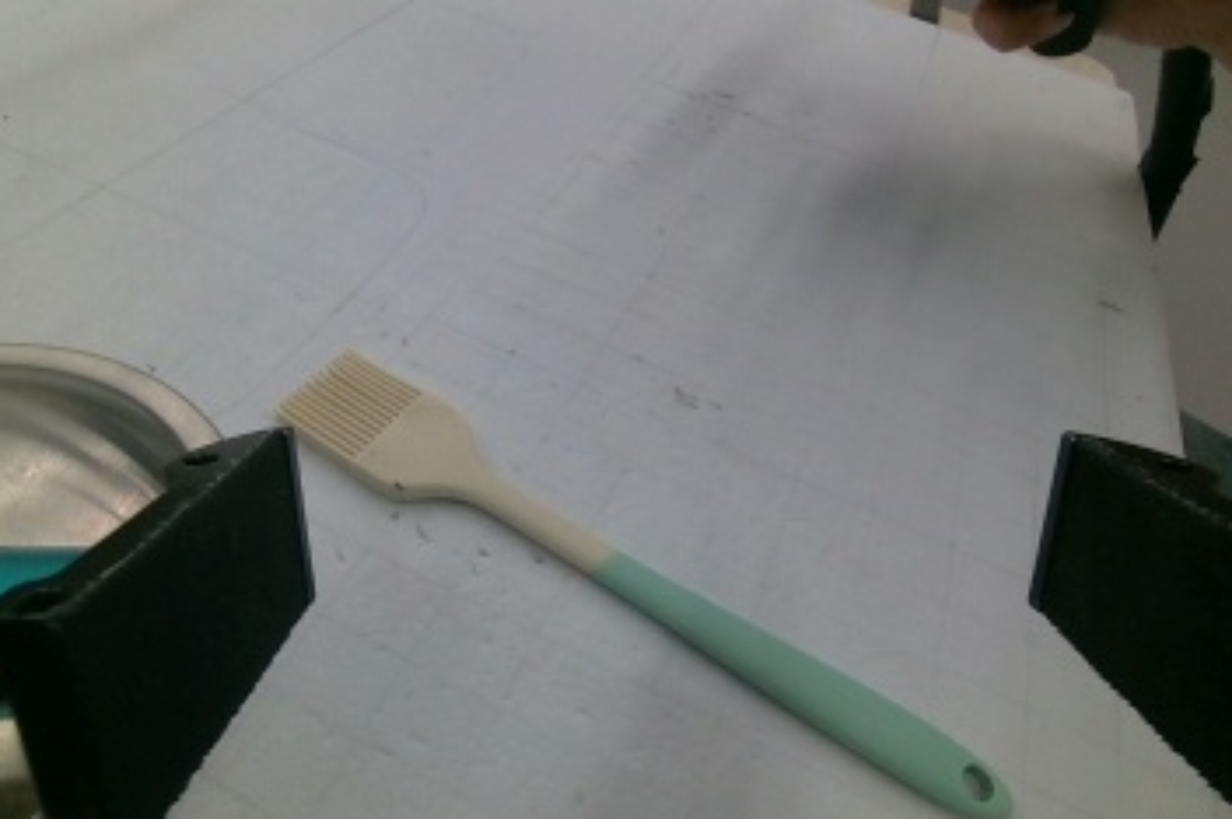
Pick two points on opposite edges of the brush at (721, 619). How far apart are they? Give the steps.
Real size: about 19.7 cm
Opposite edges: (305, 387), (992, 770)
Size in pixels = sqrt((992 - 305)^2 + (770 - 387)^2) = 787 px
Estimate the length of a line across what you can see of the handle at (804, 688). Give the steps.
Real size: about 1.4 cm
Opposite edges: (792, 710), (821, 662)
Size in pixels = sqrt((821 - 792)^2 + (710 - 662)^2) = 56 px
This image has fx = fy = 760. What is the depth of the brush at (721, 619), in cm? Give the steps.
Depth = focal length * real size / size in pixels = 760 * 19.7 / 787 = 19.0 cm
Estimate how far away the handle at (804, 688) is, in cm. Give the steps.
Depth = focal length * real size / size in pixels = 760 * 1.4 / 56 = 19.0 cm
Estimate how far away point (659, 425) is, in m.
0.230
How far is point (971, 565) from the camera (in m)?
0.215
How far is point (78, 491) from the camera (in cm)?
18.2
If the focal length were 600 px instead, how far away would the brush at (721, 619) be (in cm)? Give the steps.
Depth = focal length * real size / size in pixels = 600 * 19.7 / 787 = 15.0 cm
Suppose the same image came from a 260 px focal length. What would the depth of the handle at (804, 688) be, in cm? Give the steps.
Depth = focal length * real size / size in pixels = 260 * 1.4 / 56 = 6.5 cm
